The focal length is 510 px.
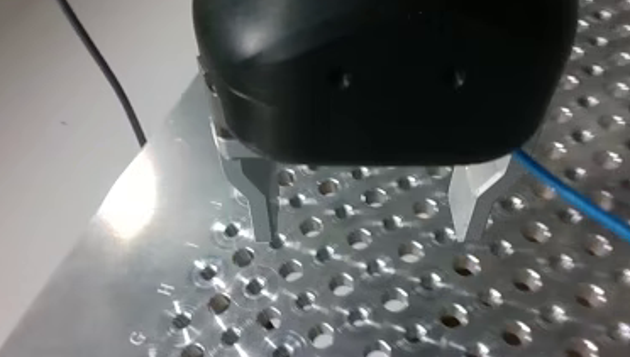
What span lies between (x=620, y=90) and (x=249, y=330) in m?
0.18

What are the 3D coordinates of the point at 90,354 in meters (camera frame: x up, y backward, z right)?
(-0.063, -0.184, -0.080)

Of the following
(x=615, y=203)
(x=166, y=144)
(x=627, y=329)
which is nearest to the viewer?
(x=627, y=329)

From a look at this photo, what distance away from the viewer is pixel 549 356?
0.16 metres

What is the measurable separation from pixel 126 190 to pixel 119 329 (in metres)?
0.07

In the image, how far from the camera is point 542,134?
210mm

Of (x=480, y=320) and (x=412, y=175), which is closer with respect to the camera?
(x=480, y=320)

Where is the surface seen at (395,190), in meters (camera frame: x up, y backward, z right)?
(-0.005, -0.205, 0.032)

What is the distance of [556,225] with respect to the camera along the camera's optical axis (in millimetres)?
185

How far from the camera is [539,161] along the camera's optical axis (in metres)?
0.20

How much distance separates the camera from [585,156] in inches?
7.90

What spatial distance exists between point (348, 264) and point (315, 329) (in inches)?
1.05

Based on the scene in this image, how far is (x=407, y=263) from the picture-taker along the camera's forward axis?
0.18 m

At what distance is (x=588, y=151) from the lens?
20.2 cm

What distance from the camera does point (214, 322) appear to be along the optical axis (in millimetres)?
183

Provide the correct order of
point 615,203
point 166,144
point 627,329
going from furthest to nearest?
point 166,144, point 615,203, point 627,329

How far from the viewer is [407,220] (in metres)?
0.20

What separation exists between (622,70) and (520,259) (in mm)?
108

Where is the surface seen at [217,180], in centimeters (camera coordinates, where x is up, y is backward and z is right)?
(-0.1, -22.4, -4.2)

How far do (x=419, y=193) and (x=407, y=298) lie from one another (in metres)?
0.04

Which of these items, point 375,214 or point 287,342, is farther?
point 375,214

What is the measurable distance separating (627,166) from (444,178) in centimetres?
6.9

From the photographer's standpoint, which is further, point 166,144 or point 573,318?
point 166,144
